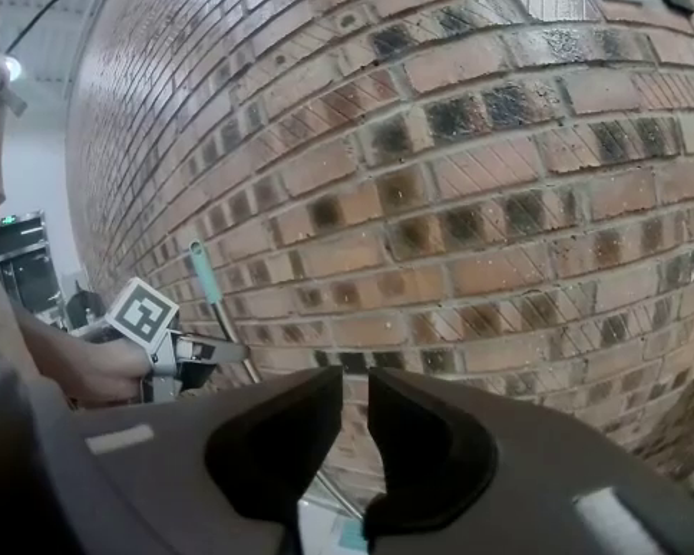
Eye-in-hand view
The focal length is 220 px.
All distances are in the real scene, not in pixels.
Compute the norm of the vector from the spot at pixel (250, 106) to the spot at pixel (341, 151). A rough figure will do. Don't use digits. one hundred eighty-four millimetres
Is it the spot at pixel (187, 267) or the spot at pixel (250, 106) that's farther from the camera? the spot at pixel (187, 267)
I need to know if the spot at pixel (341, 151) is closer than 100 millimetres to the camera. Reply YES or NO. NO
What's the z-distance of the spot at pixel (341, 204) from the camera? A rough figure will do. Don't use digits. two hundred sixty-six millimetres
